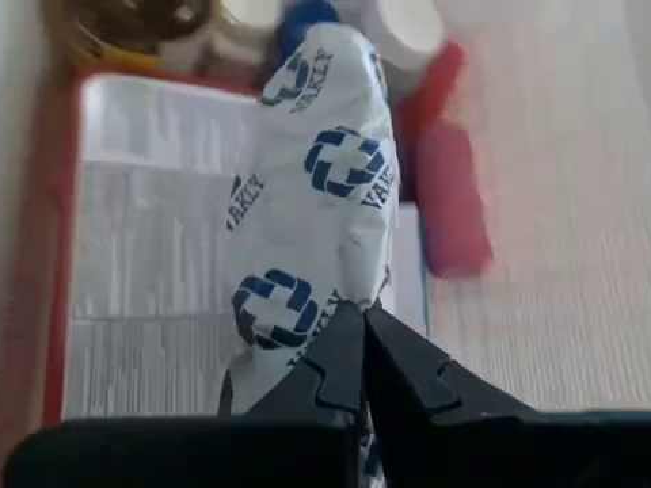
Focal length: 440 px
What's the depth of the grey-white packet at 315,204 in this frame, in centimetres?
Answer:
11.5 centimetres from the camera.
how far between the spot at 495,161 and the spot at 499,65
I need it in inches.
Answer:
approx 2.7 inches
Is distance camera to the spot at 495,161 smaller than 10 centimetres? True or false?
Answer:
false
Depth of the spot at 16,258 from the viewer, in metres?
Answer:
The spot at 16,258 sits about 0.244 metres away.
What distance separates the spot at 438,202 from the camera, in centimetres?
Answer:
It's roughly 28.3 centimetres from the lens.
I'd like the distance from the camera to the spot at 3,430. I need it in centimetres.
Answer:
22.4 centimetres from the camera.
